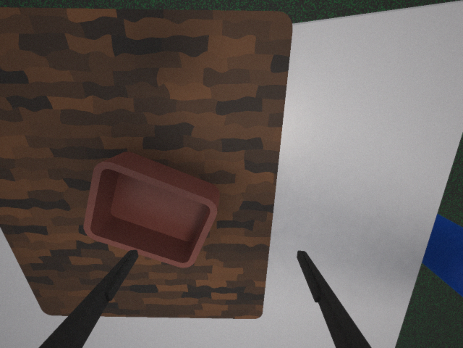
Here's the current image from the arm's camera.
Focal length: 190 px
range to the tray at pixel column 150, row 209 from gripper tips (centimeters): 16
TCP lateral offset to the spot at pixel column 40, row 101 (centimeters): 20 to the left
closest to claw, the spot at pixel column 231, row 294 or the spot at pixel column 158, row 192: spot at pixel column 158, row 192
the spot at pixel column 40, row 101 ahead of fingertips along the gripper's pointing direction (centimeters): 12
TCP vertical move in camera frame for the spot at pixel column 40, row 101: up
